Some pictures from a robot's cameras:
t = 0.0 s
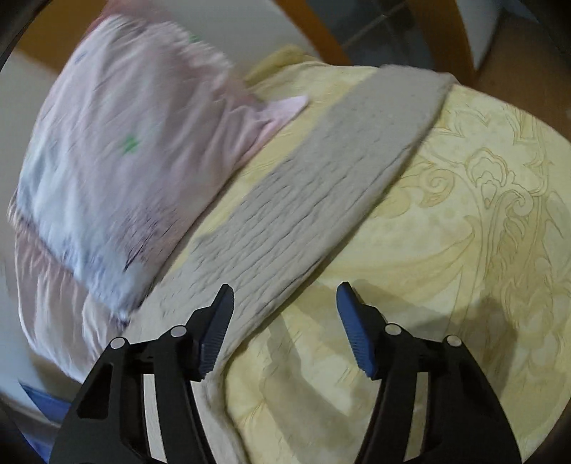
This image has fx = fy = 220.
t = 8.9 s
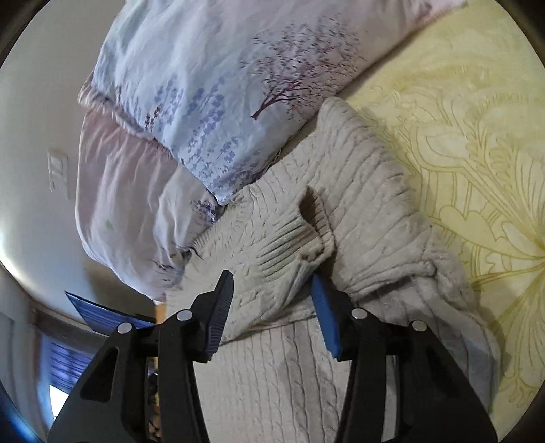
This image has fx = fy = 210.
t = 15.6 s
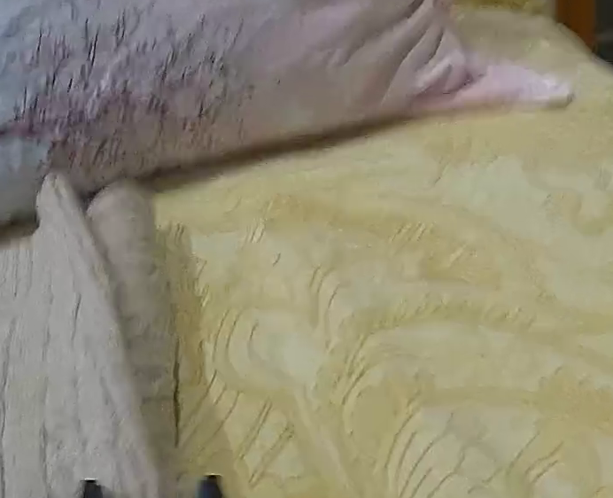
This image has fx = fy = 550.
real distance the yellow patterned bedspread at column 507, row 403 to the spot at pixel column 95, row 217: 17 centimeters
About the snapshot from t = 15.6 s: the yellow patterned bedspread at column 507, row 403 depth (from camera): 15 centimeters
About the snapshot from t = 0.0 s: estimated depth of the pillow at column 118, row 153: 19 centimeters
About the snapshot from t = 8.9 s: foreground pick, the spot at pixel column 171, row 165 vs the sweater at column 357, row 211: the sweater at column 357, row 211
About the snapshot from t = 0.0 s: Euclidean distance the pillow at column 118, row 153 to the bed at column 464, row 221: 32 centimeters
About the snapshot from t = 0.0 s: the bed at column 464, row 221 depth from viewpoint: 9 centimeters
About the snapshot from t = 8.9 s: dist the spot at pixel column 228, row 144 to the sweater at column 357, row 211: 17 centimeters
